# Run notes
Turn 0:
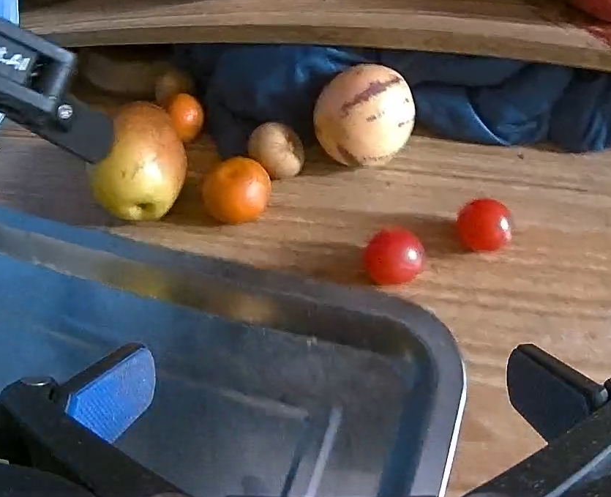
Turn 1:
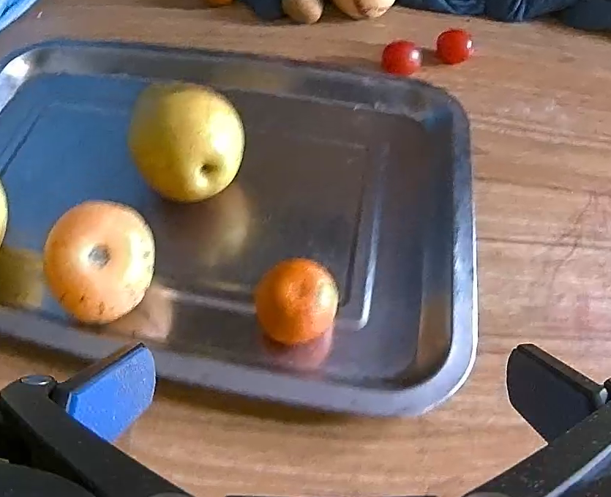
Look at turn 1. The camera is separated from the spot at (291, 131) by 297 millimetres.
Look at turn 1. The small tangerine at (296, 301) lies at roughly 208 millimetres from the camera.
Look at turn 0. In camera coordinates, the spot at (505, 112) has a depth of 258 millimetres.
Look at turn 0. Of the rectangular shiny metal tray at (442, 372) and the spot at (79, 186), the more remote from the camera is the spot at (79, 186).
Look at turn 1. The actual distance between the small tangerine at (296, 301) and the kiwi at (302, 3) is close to 233 millimetres.
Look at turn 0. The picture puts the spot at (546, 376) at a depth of 105 millimetres.
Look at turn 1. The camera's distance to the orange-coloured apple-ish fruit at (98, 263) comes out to 202 millimetres.
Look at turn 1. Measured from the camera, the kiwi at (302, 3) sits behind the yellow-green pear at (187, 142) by 119 millimetres.
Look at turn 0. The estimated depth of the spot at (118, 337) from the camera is 230 millimetres.
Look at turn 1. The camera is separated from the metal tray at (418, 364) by 215 millimetres.
